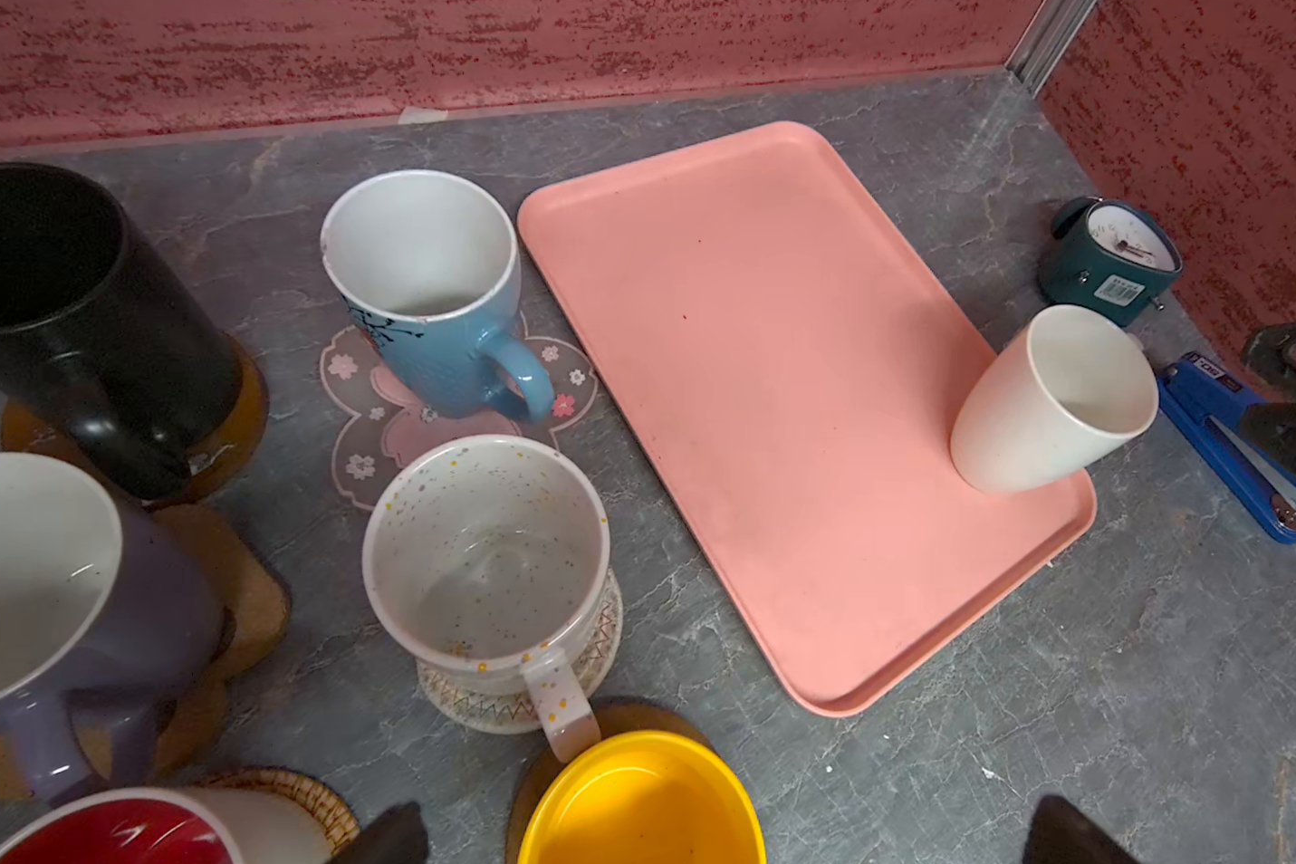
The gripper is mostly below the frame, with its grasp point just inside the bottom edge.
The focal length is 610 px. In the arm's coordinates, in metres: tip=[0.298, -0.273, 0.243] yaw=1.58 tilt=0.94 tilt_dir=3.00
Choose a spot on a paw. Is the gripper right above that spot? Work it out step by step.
Paw: pixel (253, 597)
Spot straight below the gripper: (625, 821)
Offset right in the picture: about -0.185 m
Offset up in the picture: about 0.092 m
Picture right, in the arm's axes = (cos(yaw), sin(yaw)) = (cos(1.58), sin(1.58)) = (-0.009, 1.000)
Picture up, in the arm's axes = (-sin(yaw), cos(yaw)) = (-1.000, -0.009)
Move = offset right * picture right + offset up * picture up = -0.185 * (-0.009, 1.000) + 0.092 * (-1.000, -0.009) = (-0.090, -0.186) m
Goal = tip + move = (0.298, -0.273) + (-0.090, -0.186) = (0.208, -0.459) m
Length of the move = sqrt((-0.090)^2 + (-0.186)^2) = 0.207 m
Lined up (within 0.02 m)? 0.207 >= 0.02, so no
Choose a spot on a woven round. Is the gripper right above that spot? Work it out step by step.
Woven round: pixel (301, 792)
Spot straight below the gripper: (625, 821)
Offset right in the picture: about -0.144 m
Offset up in the picture: about 0.011 m
Picture right, in the arm's axes = (cos(yaw), sin(yaw)) = (cos(1.58), sin(1.58)) = (-0.009, 1.000)
Picture up, in the arm's axes = (-sin(yaw), cos(yaw)) = (-1.000, -0.009)
Move = offset right * picture right + offset up * picture up = -0.144 * (-0.009, 1.000) + 0.011 * (-1.000, -0.009) = (-0.010, -0.144) m
Goal = tip + move = (0.298, -0.273) + (-0.010, -0.144) = (0.288, -0.417) m
Length of the move = sqrt((-0.010)^2 + (-0.144)^2) = 0.144 m
Lined up (within 0.02 m)? 0.144 >= 0.02, so no
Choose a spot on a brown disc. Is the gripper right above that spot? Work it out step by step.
Brown disc: pixel (244, 418)
Spot straight below the gripper: (625, 821)
Offset right in the picture: about -0.213 m
Offset up in the picture: about 0.180 m
Picture right, in the arm's axes = (cos(yaw), sin(yaw)) = (cos(1.58), sin(1.58)) = (-0.009, 1.000)
Picture up, in the arm's axes = (-sin(yaw), cos(yaw)) = (-1.000, -0.009)
Move = offset right * picture right + offset up * picture up = -0.213 * (-0.009, 1.000) + 0.180 * (-1.000, -0.009) = (-0.178, -0.215) m
Goal = tip + move = (0.298, -0.273) + (-0.178, -0.215) = (0.120, -0.488) m
Length of the move = sqrt((-0.178)^2 + (-0.215)^2) = 0.279 m
Lined up (within 0.02 m)? 0.279 >= 0.02, so no
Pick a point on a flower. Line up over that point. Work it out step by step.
Flower: pixel (376, 421)
Spot straight below the gripper: (625, 821)
Offset right in the picture: about -0.152 m
Offset up in the picture: about 0.189 m
Picture right, in the arm's axes = (cos(yaw), sin(yaw)) = (cos(1.58), sin(1.58)) = (-0.009, 1.000)
Picture up, in the arm's axes = (-sin(yaw), cos(yaw)) = (-1.000, -0.009)
Move = offset right * picture right + offset up * picture up = -0.152 * (-0.009, 1.000) + 0.189 * (-1.000, -0.009) = (-0.188, -0.154) m
Goal = tip + move = (0.298, -0.273) + (-0.188, -0.154) = (0.110, -0.427) m
Length of the move = sqrt((-0.188)^2 + (-0.154)^2) = 0.243 m
Lined up already (within 0.02 m)? 0.243 >= 0.02, so no
